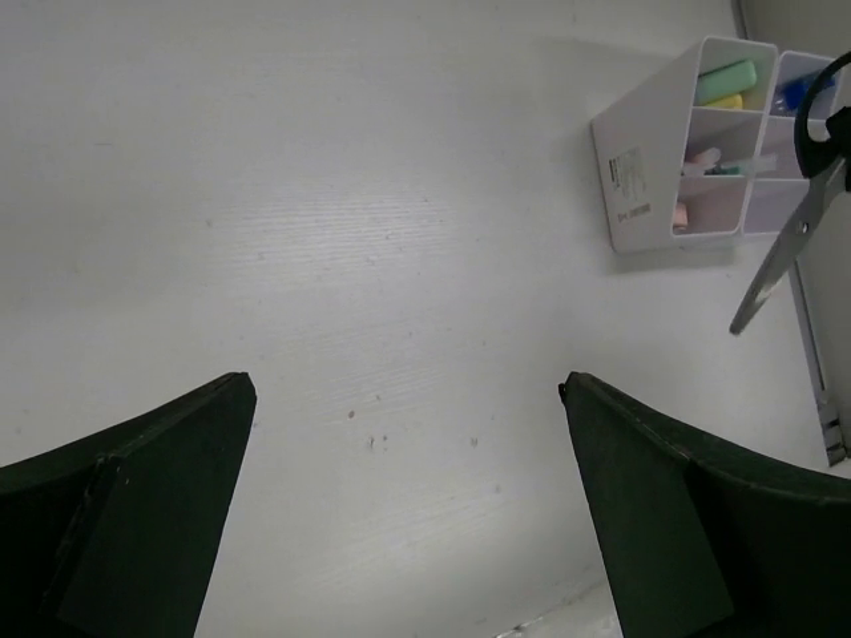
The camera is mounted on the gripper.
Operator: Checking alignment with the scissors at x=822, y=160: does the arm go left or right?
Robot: Right.
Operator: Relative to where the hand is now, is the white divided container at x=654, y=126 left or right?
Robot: Right.
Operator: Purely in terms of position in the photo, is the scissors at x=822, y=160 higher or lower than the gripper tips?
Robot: Higher.
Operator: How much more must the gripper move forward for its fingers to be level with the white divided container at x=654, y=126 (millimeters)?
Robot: 338mm.
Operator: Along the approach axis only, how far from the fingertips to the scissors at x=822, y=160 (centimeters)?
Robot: 15.1cm.
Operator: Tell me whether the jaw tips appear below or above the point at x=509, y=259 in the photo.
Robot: Below.
